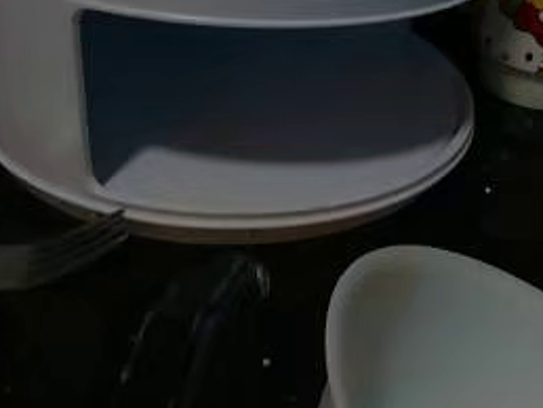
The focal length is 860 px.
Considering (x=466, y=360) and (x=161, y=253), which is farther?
(x=161, y=253)

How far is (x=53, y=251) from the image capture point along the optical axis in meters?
0.330

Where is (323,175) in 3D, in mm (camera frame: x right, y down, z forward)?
(22, -12, 363)

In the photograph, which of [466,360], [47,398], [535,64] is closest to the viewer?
[466,360]

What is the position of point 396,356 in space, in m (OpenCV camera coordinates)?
(0.028, 0.034, 0.192)

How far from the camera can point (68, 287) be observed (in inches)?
12.64

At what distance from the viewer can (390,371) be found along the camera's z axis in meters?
0.190

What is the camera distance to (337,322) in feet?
0.414

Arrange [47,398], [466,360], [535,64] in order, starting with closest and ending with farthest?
[466,360] → [47,398] → [535,64]

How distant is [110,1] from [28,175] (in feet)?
0.312

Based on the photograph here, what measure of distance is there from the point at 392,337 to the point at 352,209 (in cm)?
16.3

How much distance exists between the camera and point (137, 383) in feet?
0.258

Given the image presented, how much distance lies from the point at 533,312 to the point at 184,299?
15.2 cm

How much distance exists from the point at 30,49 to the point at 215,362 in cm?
25.8

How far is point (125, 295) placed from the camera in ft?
1.046

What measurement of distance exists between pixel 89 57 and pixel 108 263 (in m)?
0.101

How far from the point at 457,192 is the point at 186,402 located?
1.048 feet

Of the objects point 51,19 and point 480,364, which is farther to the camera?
point 51,19

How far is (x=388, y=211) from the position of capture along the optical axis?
362 millimetres

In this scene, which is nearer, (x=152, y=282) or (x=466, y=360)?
(x=466, y=360)

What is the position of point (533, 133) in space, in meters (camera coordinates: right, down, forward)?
(0.137, -0.037, 0.439)

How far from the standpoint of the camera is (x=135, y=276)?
0.326m

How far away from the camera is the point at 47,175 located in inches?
14.07
